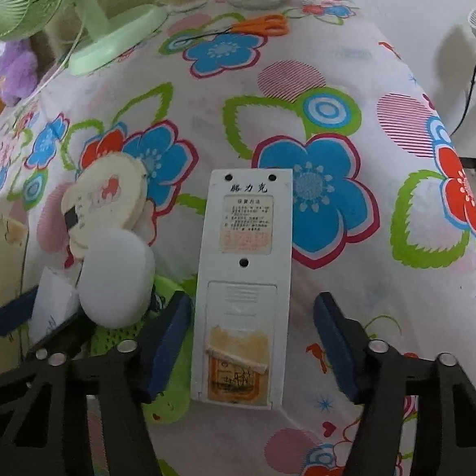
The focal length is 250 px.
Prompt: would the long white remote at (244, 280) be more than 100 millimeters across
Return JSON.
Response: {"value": false}

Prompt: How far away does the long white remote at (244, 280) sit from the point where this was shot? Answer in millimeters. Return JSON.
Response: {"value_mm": 112}

